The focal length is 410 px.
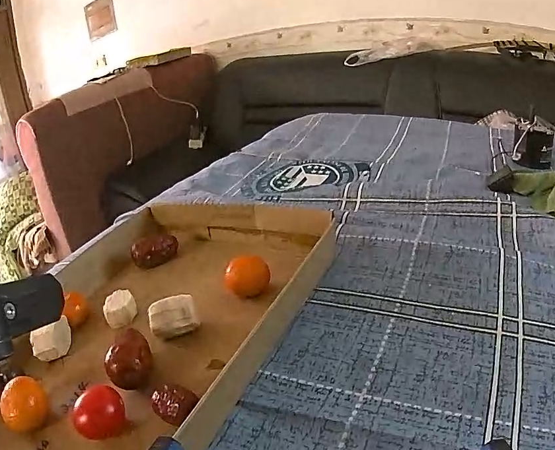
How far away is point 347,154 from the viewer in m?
0.568

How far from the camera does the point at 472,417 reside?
0.173 metres

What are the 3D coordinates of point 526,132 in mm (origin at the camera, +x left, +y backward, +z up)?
(-318, -459, 142)

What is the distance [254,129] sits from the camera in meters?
1.683

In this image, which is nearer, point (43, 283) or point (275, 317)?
point (43, 283)

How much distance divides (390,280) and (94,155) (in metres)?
1.492

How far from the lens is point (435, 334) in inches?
9.22

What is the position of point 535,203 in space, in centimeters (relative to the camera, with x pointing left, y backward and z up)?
(-27.0, -37.2, 3.8)

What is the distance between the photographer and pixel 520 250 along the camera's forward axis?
0.981ft

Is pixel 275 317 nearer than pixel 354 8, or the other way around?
pixel 275 317

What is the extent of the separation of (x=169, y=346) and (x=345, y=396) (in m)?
0.123

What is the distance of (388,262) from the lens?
1.021 ft

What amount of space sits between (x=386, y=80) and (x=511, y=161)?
3.170ft

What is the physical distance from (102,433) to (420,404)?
0.571ft

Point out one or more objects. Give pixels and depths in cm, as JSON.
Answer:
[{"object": "tray", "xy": [263, 330], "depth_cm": 21.9}]

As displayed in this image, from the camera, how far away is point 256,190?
1.611 ft

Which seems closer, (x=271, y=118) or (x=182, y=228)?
(x=182, y=228)

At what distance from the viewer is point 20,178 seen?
6.191 ft
